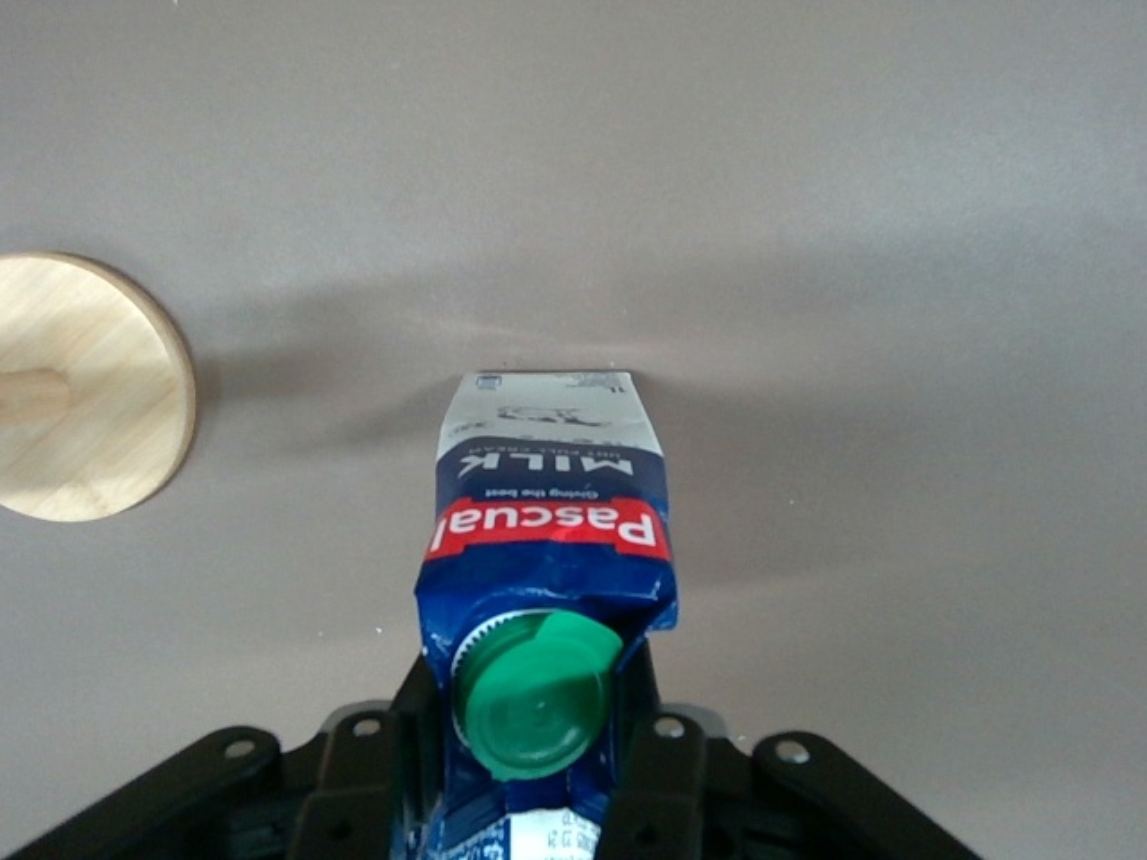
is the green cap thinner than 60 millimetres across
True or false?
true
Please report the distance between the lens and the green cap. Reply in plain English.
The camera is 128 millimetres from the green cap.
